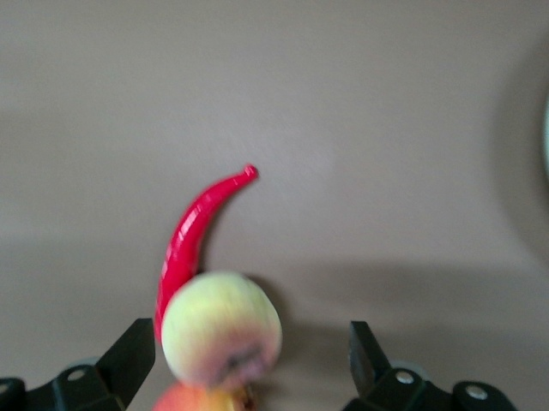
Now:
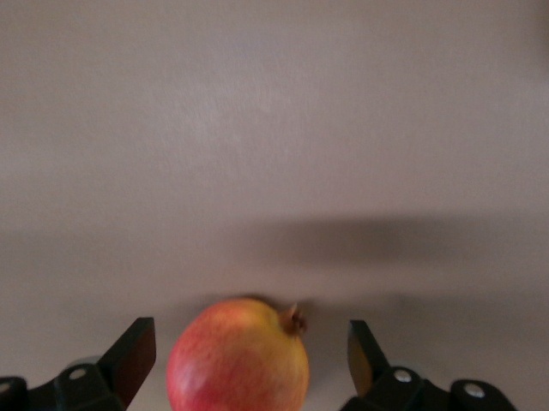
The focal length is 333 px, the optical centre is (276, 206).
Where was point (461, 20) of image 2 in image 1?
[414, 173]
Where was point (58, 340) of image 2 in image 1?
hidden
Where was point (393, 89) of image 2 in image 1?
[357, 219]
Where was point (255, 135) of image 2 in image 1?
[248, 240]
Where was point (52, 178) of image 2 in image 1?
[95, 251]
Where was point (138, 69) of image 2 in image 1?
[169, 180]
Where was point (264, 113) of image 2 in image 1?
[257, 224]
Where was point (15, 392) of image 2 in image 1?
on the gripper
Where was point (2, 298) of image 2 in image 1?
[43, 337]
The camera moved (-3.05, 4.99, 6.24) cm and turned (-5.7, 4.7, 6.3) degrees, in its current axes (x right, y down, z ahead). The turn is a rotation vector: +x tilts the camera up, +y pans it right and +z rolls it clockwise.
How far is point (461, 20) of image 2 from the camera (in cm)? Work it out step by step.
Same point in image 1: (414, 173)
Lens distortion: small
Corrected for the turn = (414, 173) rotated by (5.7, -4.7, -6.3) degrees = (379, 127)
Disparity in y = 127 - 20 = 107 px
Pixels from centre = 127 - 206 = -79 px
Depth = (focal length × move down - pixels from centre × move ahead) / disparity = (333 × 4.99 - (-79) × 6.24) / 107 = (1661.67 - (-492.96)) / 107 = 2154.63 / 107 = 20.1 cm
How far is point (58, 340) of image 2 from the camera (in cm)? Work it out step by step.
Same point in image 1: hidden, so can't triangulate
Depth by eye ≈ 23.9 cm
